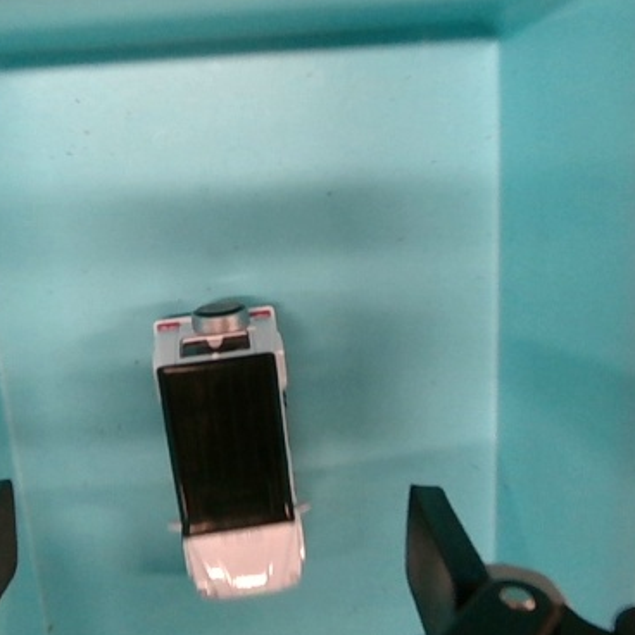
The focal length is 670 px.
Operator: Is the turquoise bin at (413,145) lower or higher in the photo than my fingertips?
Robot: In the photo, the turquoise bin at (413,145) appears higher than the fingertips.
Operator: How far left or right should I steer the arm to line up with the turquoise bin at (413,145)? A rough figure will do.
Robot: For the turquoise bin at (413,145): 7 centimeters right.
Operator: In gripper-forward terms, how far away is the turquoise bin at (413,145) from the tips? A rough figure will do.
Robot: The turquoise bin at (413,145) is 12 centimeters ahead.
